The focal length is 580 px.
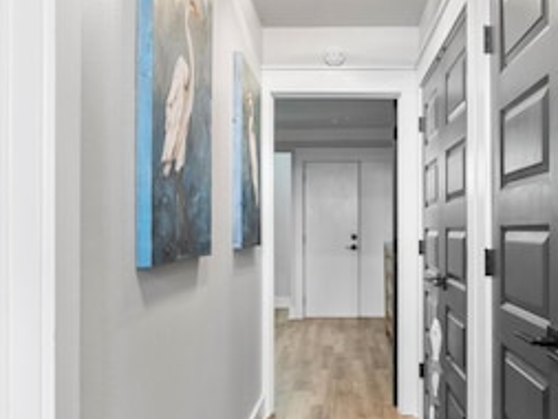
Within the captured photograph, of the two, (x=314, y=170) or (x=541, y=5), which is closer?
(x=541, y=5)

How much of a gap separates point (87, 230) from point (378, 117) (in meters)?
5.45

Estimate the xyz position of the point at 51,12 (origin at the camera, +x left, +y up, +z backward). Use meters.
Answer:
(0.37, 0.33, -1.02)

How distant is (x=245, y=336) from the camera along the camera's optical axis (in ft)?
10.3

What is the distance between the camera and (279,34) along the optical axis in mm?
3733

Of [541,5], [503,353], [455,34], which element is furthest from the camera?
[455,34]

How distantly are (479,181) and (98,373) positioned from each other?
1414 millimetres

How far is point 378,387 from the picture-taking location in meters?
4.29

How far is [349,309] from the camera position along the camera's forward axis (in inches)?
303

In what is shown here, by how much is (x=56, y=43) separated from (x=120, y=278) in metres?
0.55

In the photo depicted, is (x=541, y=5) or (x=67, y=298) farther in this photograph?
(x=541, y=5)

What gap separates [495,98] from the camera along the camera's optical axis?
186 cm

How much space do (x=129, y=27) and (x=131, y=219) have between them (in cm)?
46

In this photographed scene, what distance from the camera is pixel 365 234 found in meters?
7.70

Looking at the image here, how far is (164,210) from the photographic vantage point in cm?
159

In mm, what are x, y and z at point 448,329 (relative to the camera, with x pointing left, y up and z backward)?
(-822, -574, -2688)

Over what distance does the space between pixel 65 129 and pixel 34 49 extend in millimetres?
136

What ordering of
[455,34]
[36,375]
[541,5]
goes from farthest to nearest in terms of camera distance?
1. [455,34]
2. [541,5]
3. [36,375]

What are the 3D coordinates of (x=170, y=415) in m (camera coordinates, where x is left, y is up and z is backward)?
(0.30, -0.60, -1.73)

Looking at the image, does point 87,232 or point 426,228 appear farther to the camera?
point 426,228

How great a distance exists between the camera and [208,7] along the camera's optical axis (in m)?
2.09

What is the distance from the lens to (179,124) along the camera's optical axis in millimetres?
1741

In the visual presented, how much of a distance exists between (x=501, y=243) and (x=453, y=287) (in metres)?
0.82
